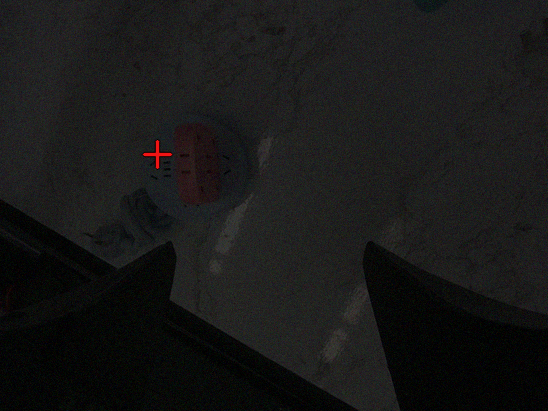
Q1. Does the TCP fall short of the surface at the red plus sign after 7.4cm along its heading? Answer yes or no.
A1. Yes

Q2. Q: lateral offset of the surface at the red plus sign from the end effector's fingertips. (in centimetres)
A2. 10.7 to the left

